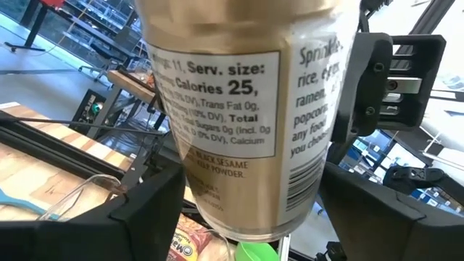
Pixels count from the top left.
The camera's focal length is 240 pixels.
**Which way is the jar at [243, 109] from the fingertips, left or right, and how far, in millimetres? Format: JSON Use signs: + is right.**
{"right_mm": -7}

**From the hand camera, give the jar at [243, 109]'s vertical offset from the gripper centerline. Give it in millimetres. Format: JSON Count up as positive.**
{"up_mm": 40}

